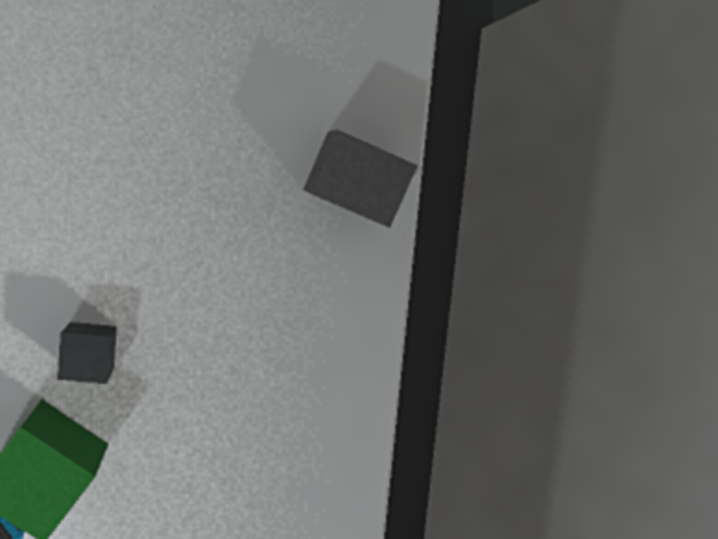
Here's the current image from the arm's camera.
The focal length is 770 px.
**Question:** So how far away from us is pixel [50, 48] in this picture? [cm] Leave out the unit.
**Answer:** 33.6

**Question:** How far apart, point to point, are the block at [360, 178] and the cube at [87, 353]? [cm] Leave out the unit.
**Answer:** 14.5

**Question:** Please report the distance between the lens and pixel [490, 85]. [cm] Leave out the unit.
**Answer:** 118.8

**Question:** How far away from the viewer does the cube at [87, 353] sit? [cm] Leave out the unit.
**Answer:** 33.7

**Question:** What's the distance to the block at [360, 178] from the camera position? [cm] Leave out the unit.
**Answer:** 33.6

